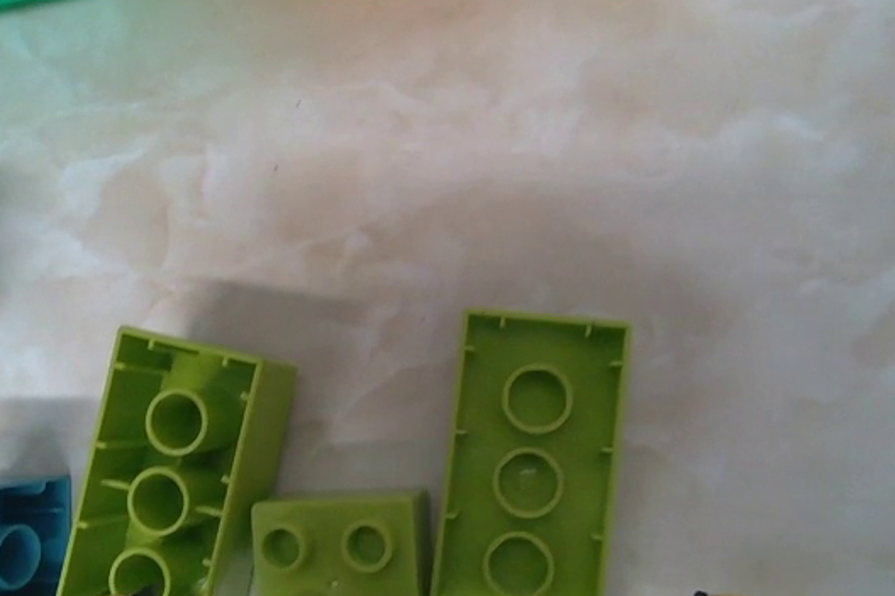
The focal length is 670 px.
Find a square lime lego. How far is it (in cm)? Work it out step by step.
Position in the image: (339, 557)
Opposite edges: (256, 584), (427, 579)
Apparent size = √((427 - 256)² + (584 - 579)²) = 171 px
Actual size ≈ 3.2 cm
Distance from the camera = focal length × actual size / apparent size = 670 × 3.2 / 171 = 12.5 cm
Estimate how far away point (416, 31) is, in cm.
14.8
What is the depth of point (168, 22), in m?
0.159
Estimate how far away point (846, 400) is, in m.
0.128
